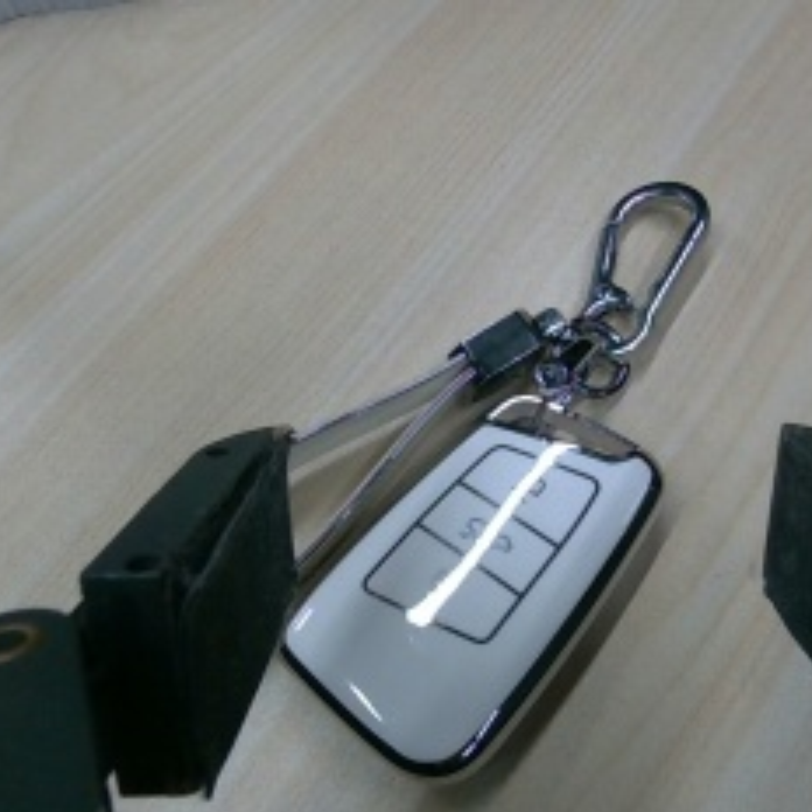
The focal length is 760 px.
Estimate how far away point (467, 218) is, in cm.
17.5
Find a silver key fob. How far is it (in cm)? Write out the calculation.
Position in the image: (439, 624)
Opposite edges: (356, 727), (599, 428)
Size in pixels = sqrt((599 - 356)^2 + (727 - 428)^2) = 385 px
Real size ≈ 6.4 cm
Depth = focal length * real size / size in pixels = 760 * 6.4 / 385 = 12.6 cm
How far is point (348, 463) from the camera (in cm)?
15.2
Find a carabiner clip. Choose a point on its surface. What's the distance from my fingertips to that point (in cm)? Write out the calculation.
Where the fingertips would meet: at (537, 471), depth ≈ 11.4 cm
Carabiner clip: at (610, 299), depth ≈ 15.7 cm
Ahead = object depth - fingertip depth = 15.7 - 11.4 = 4.3 cm
Right of the fingertips ≈ 1.9 cm
Down from the fingertips ≈ -3.3 cm
Distance = sqrt(ahead^2 + right^2 + down^2) = sqrt(4.3^2 + 1.9^2 + (-3.3)^2) = 5.7 cm
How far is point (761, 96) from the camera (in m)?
0.185
